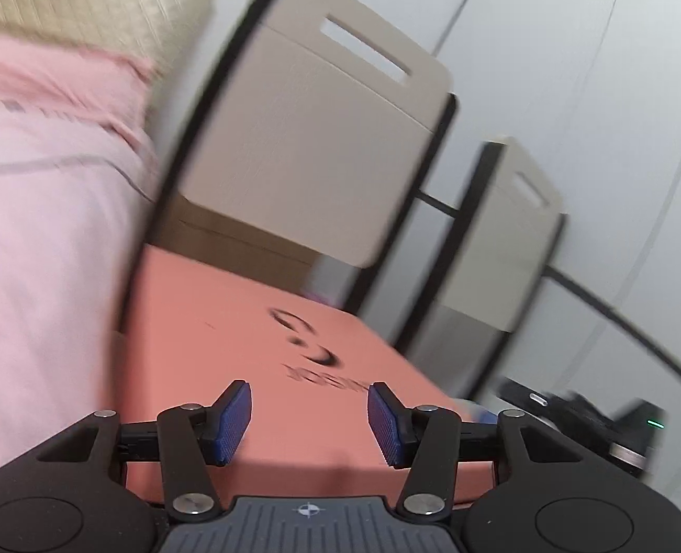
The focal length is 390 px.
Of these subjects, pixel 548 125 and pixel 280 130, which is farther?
pixel 548 125

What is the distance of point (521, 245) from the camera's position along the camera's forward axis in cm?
74.7

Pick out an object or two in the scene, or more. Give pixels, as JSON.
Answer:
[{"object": "salmon-pink box", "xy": [260, 343]}]

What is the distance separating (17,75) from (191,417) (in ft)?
2.649

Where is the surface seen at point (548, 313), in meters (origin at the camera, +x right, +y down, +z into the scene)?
(0.477, 0.077, 0.804)

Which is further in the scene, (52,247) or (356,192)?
(356,192)

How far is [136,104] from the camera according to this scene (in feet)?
2.450

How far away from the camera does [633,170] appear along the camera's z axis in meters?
0.703

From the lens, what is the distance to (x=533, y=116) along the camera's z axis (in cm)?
96.9

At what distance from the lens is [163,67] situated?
36.09 inches

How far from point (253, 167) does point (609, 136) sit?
874mm

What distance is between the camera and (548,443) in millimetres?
80

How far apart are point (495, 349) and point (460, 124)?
75.4cm

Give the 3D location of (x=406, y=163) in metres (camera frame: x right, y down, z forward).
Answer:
(0.096, -0.163, 0.545)

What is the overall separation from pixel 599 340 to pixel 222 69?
828 millimetres

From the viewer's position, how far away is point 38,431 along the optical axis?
0.107 metres

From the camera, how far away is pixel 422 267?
117.9 cm

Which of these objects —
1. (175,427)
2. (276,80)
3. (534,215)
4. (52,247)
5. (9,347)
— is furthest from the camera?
(534,215)
